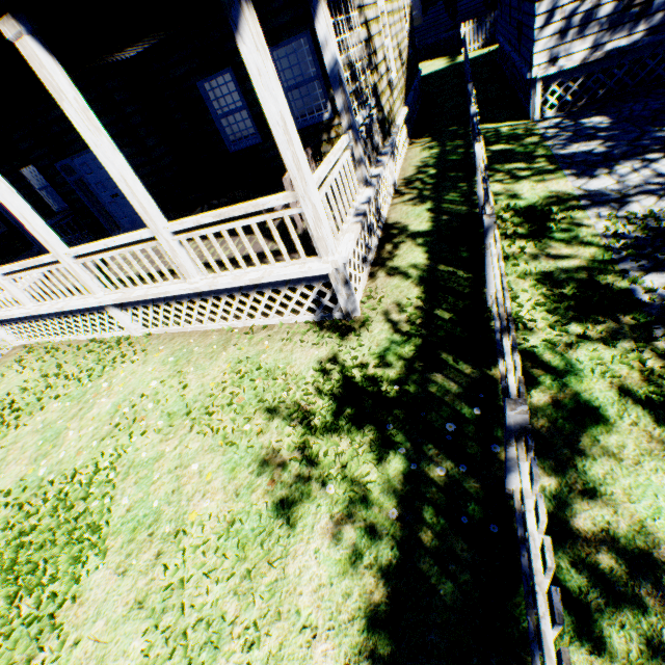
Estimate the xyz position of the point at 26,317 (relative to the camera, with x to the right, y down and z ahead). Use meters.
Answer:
(-7.43, -0.37, 8.07)

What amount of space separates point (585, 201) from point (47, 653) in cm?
899

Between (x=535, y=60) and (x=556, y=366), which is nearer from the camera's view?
(x=556, y=366)

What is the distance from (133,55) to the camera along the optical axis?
25.9ft

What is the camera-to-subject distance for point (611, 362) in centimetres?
338

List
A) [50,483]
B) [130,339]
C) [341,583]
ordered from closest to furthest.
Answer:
[341,583] < [50,483] < [130,339]

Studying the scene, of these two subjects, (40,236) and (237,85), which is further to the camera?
(237,85)

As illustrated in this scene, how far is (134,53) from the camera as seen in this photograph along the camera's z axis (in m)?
7.73

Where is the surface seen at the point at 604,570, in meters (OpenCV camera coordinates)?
(1.91, 1.68, 2.34)

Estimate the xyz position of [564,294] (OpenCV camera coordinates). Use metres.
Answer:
(2.95, -0.48, 4.23)

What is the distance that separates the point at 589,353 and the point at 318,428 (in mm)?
3077

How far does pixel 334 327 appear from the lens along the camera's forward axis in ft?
17.1

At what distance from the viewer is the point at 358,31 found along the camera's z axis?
661cm

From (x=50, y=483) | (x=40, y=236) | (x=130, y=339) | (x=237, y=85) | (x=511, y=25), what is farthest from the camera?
(x=511, y=25)

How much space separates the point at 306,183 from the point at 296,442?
305 cm

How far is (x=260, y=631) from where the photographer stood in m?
2.73

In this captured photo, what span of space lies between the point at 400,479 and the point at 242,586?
5.67ft

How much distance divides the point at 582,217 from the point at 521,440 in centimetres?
490

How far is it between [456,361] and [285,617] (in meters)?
3.01

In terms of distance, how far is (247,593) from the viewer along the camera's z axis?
295cm

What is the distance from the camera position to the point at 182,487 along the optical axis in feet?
13.1

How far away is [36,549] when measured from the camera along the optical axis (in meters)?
3.96
